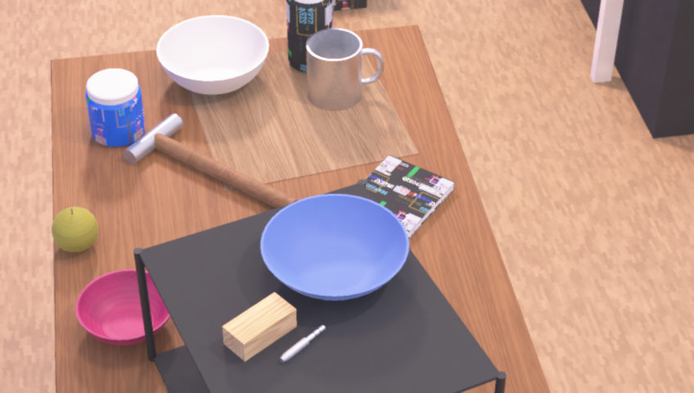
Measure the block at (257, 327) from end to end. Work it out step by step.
Physical span ≈ 8.6 cm
Edge pixels: (228, 347), (291, 305)
Span in the image = √((291 − 228)² + (347 − 305)²) = 76 px
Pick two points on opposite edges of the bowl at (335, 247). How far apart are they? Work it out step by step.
Physical span ≈ 17.6 cm
Edge pixels: (261, 247), (408, 247)
Span in the image = 408 − 261 = 147 px
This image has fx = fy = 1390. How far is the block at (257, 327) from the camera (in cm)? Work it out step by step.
Depth = focal length × physical span / span in the image = 1390 × 8.6 / 76 = 157.3 cm
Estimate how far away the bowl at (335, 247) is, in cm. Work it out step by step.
Depth = focal length × physical span / span in the image = 1390 × 17.6 / 147 = 166.4 cm
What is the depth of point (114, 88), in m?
2.130
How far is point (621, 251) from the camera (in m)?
3.195
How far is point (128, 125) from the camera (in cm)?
215.3
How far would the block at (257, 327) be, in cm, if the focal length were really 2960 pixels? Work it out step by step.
Depth = focal length × physical span / span in the image = 2960 × 8.6 / 76 = 334.9 cm
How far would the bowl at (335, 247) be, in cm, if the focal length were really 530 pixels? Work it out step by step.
Depth = focal length × physical span / span in the image = 530 × 17.6 / 147 = 63.5 cm
